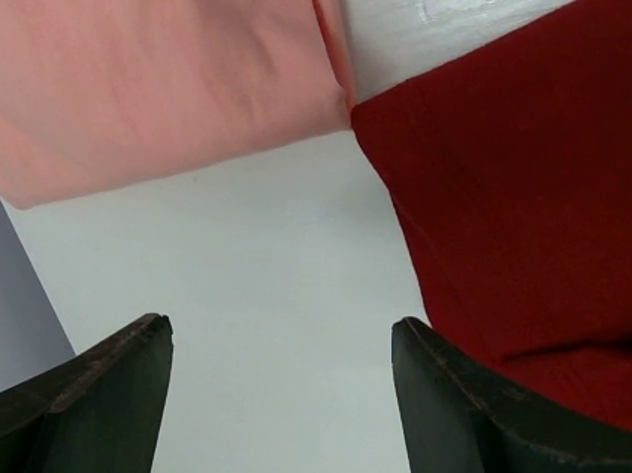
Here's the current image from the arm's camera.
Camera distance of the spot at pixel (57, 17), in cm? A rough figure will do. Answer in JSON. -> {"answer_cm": 19}
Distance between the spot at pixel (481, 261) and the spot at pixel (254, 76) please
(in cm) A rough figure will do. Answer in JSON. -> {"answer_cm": 9}
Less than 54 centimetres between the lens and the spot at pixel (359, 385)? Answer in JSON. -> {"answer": true}
